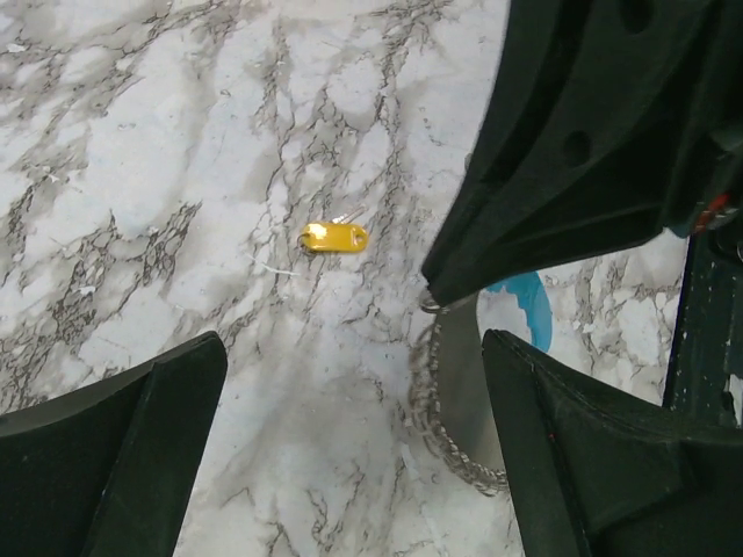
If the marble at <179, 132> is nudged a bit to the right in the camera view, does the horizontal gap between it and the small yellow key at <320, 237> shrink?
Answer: yes
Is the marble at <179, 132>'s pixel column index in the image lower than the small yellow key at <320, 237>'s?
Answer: yes
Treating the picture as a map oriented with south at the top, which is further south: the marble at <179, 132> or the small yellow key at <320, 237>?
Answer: the marble
